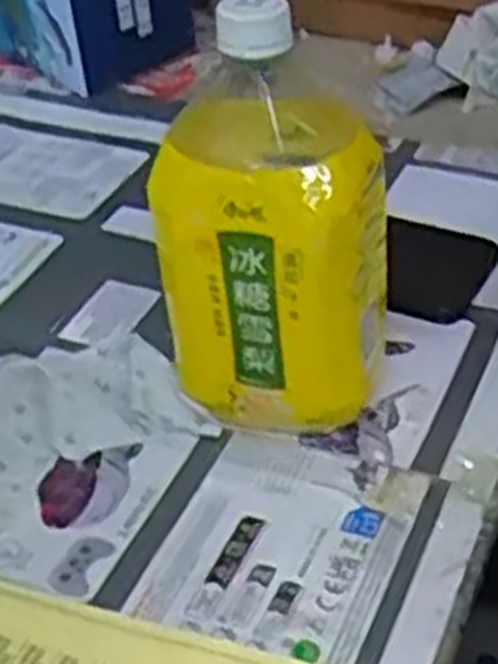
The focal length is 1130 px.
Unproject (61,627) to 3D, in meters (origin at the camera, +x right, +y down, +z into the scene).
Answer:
(-0.076, 0.120, 0.469)

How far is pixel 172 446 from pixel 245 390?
0.159 ft

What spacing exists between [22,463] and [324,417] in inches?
5.71

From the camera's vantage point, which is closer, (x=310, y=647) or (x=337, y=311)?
(x=310, y=647)

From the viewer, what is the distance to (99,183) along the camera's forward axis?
75.5cm

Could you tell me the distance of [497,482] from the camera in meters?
0.517

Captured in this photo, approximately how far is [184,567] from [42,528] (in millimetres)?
69

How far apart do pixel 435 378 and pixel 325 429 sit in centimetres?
6.4

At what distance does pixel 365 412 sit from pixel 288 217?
13.4cm

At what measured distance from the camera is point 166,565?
495 millimetres

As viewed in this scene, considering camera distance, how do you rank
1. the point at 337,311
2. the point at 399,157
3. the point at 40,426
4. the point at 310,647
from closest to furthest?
the point at 310,647, the point at 337,311, the point at 40,426, the point at 399,157

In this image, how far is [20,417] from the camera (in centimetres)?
56.3

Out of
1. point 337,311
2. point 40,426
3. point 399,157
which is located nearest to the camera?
point 337,311

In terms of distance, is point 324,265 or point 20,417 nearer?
point 324,265

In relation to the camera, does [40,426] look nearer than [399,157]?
Yes

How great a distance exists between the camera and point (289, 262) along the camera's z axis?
1.570 feet

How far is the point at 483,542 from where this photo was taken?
19.40 inches

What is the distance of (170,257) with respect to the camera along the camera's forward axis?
0.508 m

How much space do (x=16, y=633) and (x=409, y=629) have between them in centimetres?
15.9

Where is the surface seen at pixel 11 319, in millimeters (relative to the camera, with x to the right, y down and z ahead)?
(-134, -7, 650)

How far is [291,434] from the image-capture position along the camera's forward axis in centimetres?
54.6

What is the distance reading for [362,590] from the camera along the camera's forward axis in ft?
1.557

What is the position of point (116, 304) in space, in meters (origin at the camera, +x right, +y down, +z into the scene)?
(-0.074, -0.016, 0.646)
